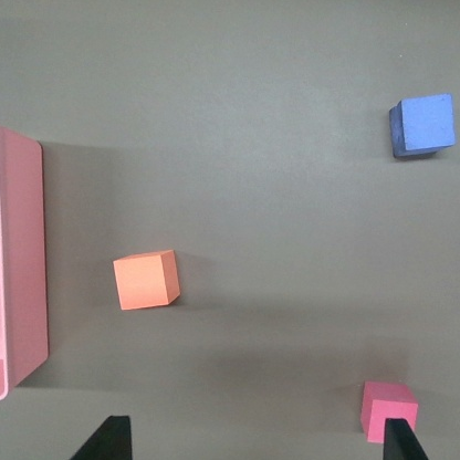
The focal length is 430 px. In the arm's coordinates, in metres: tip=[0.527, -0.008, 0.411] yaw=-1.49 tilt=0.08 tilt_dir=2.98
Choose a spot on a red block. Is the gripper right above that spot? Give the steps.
Red block: pixel (387, 399)
Where the gripper would land: (284, 261)
Error right in the image ≈ 0.129 m
Error up in the image ≈ -0.174 m
Image right, in the arm's axes = (cos(yaw), sin(yaw)) = (cos(-1.49), sin(-1.49)) = (0.081, -0.997)
Image up, in the arm's axes = (-sin(yaw), cos(yaw)) = (0.997, 0.081)
Move = error right · image right + error up · image up = 0.129 · (0.081, -0.997) + (-0.174) · (0.997, 0.081) = (-0.163, -0.143) m
Goal = tip + move = (0.527, -0.008) + (-0.163, -0.143) = (0.364, -0.151) m
Distance to move = √((-0.163)² + (-0.143)²) = 0.217 m
Lined up (within 0.02 m)? 0.217 ≥ 0.02, so no
